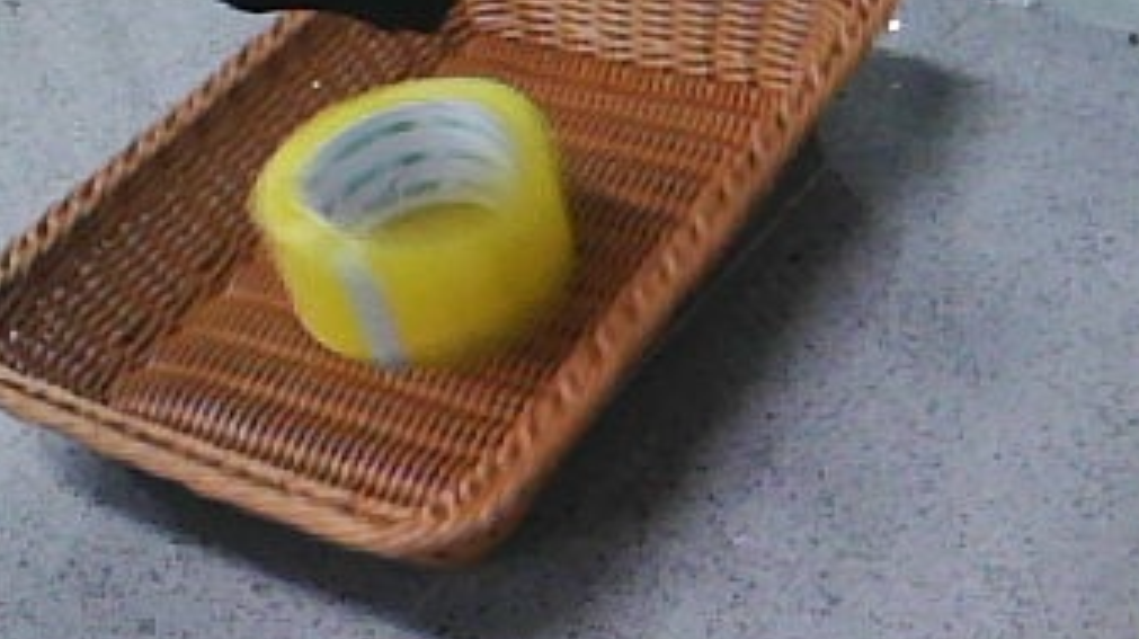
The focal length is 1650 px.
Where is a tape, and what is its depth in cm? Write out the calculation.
Location: (410, 204)
Edges: (279, 273), (558, 180)
Size in the image = √((558 − 279)² + (273 − 180)²) = 294 px
Actual size ≈ 10.7 cm
Distance = focal length × actual size / size in the image = 1650 × 10.7 / 294 = 60.1 cm
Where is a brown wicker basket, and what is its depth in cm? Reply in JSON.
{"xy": [681, 45], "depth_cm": 71.3}
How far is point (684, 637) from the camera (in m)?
0.523
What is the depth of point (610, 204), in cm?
66.3
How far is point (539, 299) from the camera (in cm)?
61.2
